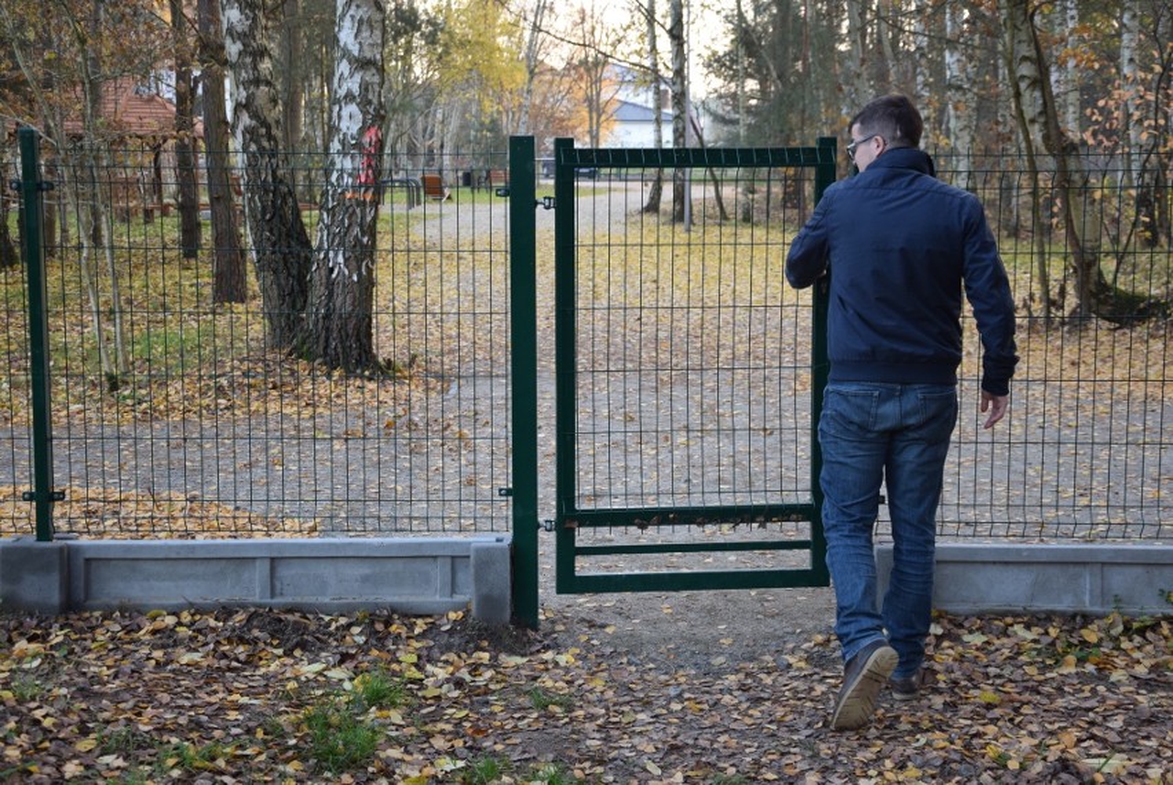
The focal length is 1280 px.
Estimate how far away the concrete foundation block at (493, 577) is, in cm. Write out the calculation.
Endpoints: (491, 542), (492, 626)
Physical size: about 37.6 cm
Size in pixels = sqrt((492 - 491)^2 + (626 - 542)^2) = 84 px
Distance from the camera = focal length * physical size / size in pixels = 1280 * 37.6 / 84 = 573.0 cm
